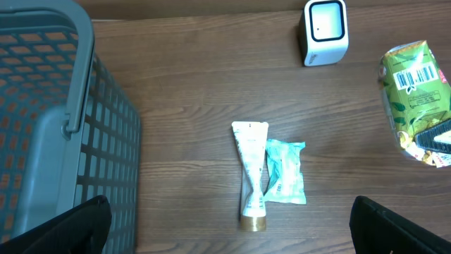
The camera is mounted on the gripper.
Q1. Estimate the left/right move needed to align the gripper with the white tube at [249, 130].
A1. right: 4.7 cm

Q2. How far must the fingertips go to be at the grey basket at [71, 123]?
A2. about 20.7 cm

Q3. How far do I need to slide sideways to line up with the barcode at [420, 74]?
A3. right: 21.5 cm

Q4. Robot self-check: advance 8.2 cm in gripper direction; still short of the barcode at [420, 74]?
A4. yes

